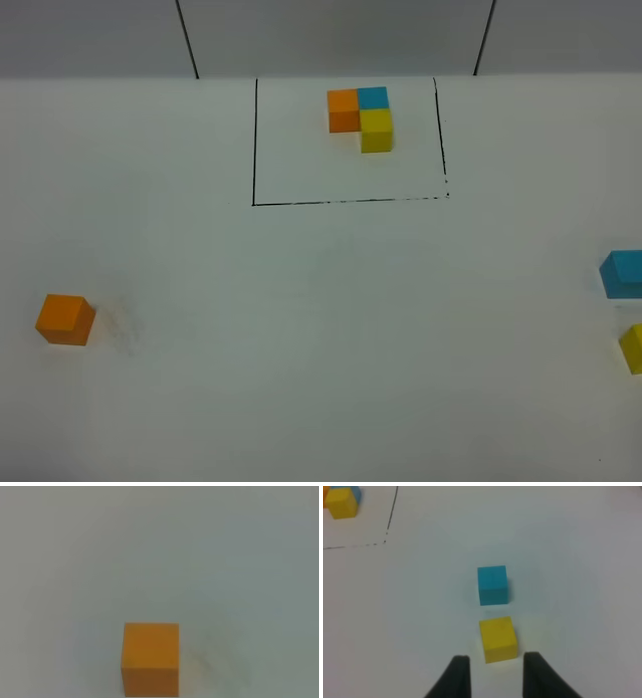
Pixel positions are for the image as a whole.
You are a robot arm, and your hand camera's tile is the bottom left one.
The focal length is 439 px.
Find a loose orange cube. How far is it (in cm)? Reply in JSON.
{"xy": [151, 659], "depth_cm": 32.3}
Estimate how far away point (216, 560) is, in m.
0.44
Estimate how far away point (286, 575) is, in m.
0.43
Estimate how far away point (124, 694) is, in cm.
35.3
